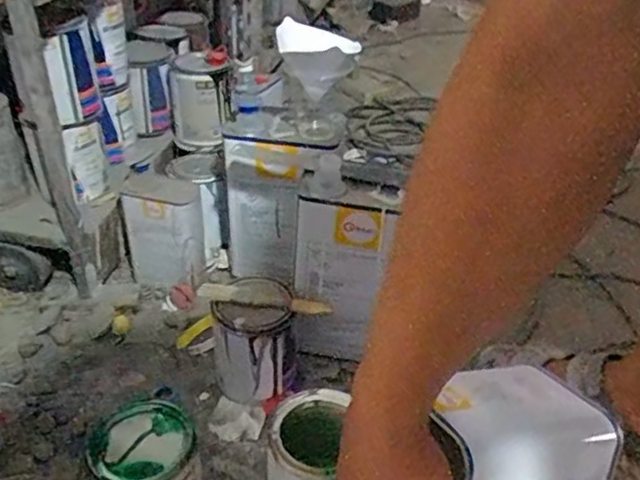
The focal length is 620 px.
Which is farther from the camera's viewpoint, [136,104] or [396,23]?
[396,23]

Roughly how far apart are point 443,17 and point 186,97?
1.58m

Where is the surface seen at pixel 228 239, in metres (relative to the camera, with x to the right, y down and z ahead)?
(-0.153, -0.001, 1.026)

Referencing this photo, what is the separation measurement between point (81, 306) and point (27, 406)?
18.6cm

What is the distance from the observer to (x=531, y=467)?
0.42 m

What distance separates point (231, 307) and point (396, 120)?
0.92 metres

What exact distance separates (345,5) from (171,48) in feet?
3.73

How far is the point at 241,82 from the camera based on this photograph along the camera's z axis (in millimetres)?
1173

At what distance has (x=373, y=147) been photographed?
4.641 feet

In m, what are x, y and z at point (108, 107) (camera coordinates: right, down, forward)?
(-0.336, -0.210, 0.982)

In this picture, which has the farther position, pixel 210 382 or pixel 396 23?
pixel 396 23

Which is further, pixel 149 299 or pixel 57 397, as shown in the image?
pixel 149 299

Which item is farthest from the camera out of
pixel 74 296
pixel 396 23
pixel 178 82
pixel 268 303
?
pixel 396 23

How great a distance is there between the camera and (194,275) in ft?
3.16

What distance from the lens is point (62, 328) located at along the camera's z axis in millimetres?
893

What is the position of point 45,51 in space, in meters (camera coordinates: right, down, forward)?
(-0.352, -0.242, 0.790)

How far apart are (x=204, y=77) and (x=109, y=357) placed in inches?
18.61

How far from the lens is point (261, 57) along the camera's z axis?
158.9cm

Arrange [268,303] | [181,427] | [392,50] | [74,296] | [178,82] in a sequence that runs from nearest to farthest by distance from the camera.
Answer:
[181,427]
[268,303]
[74,296]
[178,82]
[392,50]

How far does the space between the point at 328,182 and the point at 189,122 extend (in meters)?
0.41

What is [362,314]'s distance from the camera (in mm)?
821

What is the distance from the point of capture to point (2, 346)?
0.86 meters

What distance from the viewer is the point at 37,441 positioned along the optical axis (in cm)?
72.0
